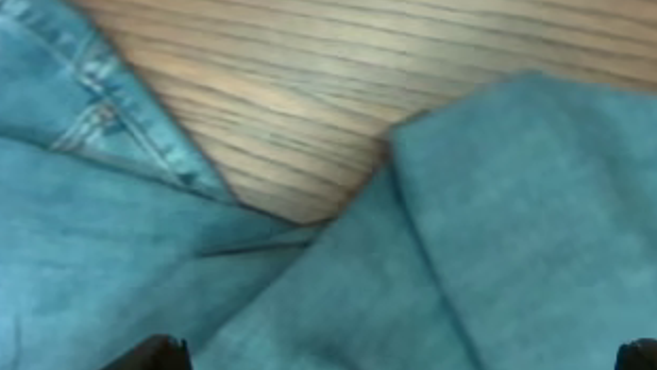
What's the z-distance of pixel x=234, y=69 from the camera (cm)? 32.7 cm
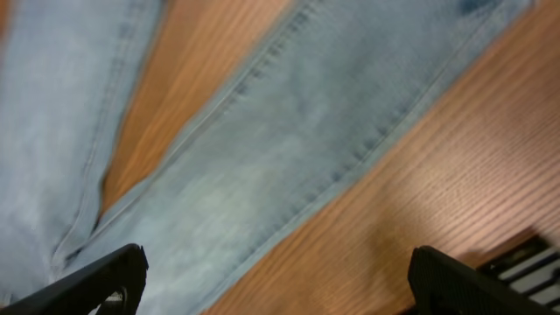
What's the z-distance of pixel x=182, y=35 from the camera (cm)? 28.3 cm
